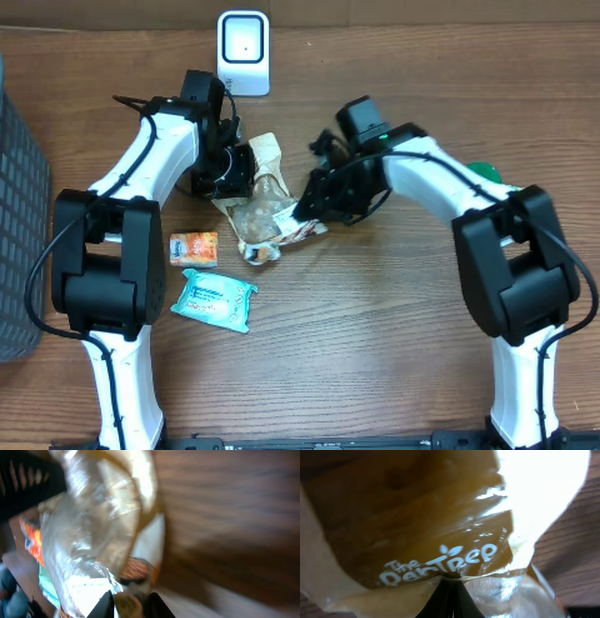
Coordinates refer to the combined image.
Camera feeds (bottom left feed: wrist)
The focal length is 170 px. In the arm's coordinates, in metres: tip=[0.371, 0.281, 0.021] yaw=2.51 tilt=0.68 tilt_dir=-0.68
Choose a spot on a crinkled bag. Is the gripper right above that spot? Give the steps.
Crinkled bag: pixel (92, 536)
Spot straight below the gripper: (136, 600)
Offset right in the picture ~ -0.048 m
Offset up in the picture ~ 0.025 m
Picture right, in the arm's axes = (cos(yaw), sin(yaw)) = (cos(2.51), sin(2.51)) = (-0.807, 0.590)
Picture up, in the arm's axes = (-sin(yaw), cos(yaw)) = (-0.590, -0.807)
Move = offset right * picture right + offset up * picture up = -0.048 * (-0.807, 0.590) + 0.025 * (-0.590, -0.807) = (0.024, -0.048) m
New position = tip + move = (0.371, 0.281) + (0.024, -0.048) = (0.395, 0.233) m
Length of the move = sqrt(0.024**2 + (-0.048)**2) = 0.054 m
Lined up (within 0.02 m)? 0.054 >= 0.02, so no
